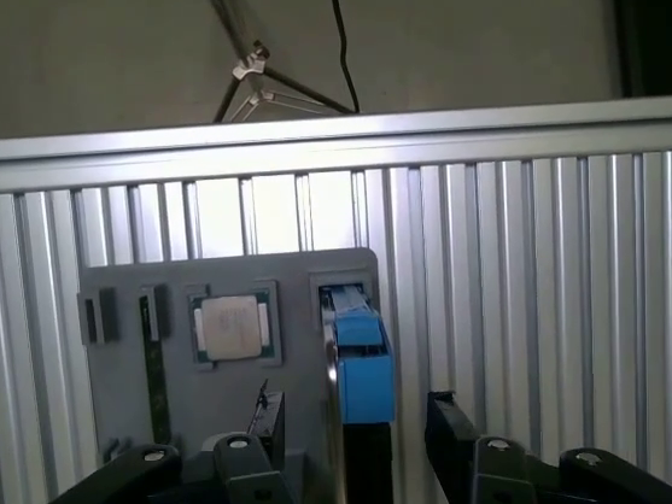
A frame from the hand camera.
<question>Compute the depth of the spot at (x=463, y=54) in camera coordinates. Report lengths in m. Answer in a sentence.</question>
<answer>The range from the camera to the spot at (x=463, y=54) is 1.10 m.</answer>
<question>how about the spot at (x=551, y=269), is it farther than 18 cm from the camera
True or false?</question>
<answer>true</answer>
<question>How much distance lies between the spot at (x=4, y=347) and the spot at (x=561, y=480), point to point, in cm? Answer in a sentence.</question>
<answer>The 3D distance between the spot at (x=4, y=347) and the spot at (x=561, y=480) comes to 36 cm.</answer>
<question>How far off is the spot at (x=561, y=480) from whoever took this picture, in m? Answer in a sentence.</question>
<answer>The estimated depth of the spot at (x=561, y=480) from the camera is 0.11 m.</answer>
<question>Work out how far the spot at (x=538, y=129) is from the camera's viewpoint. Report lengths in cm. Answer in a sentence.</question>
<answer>In camera coordinates, the spot at (x=538, y=129) has a depth of 35 cm.</answer>
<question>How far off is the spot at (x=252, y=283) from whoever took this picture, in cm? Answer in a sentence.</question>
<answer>The spot at (x=252, y=283) is at a depth of 32 cm.</answer>
